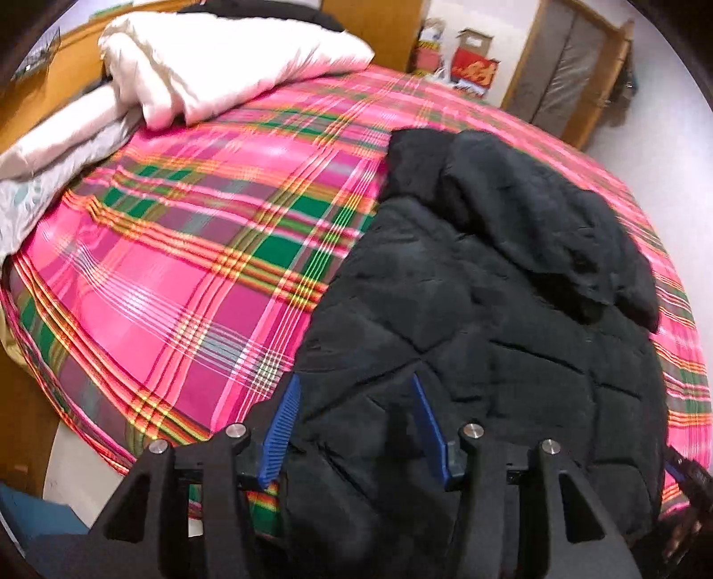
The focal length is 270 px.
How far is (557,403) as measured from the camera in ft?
0.529

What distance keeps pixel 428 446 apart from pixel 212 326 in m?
0.177

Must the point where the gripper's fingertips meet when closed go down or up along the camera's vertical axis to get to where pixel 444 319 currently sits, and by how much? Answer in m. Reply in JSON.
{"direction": "up", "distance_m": 0.025}

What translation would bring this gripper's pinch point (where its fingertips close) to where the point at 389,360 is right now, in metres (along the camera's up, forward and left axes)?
(0.002, 0.031, -0.023)

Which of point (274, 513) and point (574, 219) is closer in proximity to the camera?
point (274, 513)

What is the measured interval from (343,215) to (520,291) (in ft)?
0.641

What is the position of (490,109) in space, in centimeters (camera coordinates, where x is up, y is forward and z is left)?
(80.5, 79.8, -56.7)

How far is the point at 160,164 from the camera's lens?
0.304 metres

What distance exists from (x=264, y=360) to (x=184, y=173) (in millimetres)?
300

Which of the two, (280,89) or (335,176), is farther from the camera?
(280,89)

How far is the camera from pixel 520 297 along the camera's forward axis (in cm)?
21.1

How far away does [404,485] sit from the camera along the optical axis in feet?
0.396

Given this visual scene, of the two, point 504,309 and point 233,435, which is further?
point 504,309

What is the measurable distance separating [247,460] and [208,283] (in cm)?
18.4

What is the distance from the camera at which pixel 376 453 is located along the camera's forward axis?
12.9 centimetres

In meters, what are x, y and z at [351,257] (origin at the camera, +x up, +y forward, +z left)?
(0.038, 0.214, 0.001)

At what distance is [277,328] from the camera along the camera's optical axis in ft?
0.661

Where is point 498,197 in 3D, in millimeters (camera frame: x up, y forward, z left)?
(113, 237, -152)

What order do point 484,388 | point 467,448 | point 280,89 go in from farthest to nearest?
point 280,89
point 484,388
point 467,448

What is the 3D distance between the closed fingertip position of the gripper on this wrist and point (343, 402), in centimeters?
2.1

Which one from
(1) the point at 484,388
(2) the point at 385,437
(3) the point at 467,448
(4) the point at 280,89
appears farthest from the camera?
(4) the point at 280,89

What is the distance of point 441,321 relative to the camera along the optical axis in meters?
0.182

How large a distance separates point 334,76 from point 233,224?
822 millimetres

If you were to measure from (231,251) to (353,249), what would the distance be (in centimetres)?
11.4

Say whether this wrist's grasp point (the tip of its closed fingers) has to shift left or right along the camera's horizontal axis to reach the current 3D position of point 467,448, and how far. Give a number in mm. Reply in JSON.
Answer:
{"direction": "right", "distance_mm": 34}

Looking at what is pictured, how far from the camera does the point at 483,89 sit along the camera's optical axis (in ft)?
5.580

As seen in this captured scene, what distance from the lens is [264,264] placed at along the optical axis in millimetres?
232
